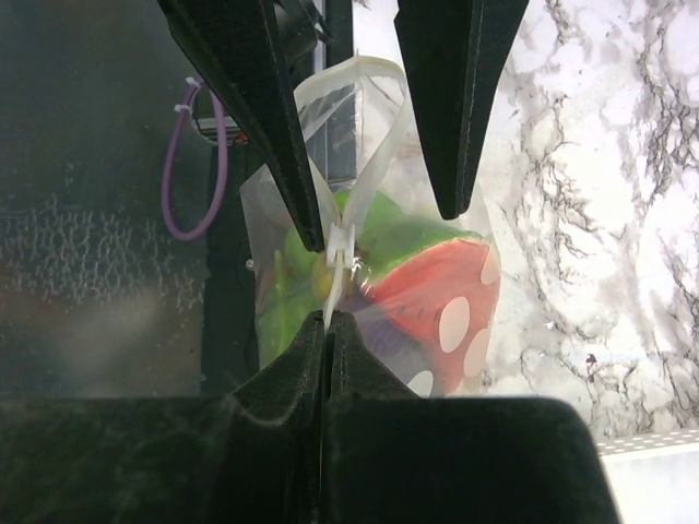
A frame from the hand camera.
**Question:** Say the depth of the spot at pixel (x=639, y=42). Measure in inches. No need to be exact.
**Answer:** That's 18 inches.

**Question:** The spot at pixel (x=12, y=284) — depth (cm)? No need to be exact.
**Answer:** Its depth is about 45 centimetres.

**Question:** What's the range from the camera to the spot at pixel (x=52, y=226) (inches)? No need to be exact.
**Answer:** Maybe 18 inches.

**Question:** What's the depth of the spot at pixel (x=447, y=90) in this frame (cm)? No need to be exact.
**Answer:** 11 centimetres from the camera.

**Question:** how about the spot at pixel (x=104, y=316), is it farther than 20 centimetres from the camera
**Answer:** yes

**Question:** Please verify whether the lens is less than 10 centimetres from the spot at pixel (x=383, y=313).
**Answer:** no

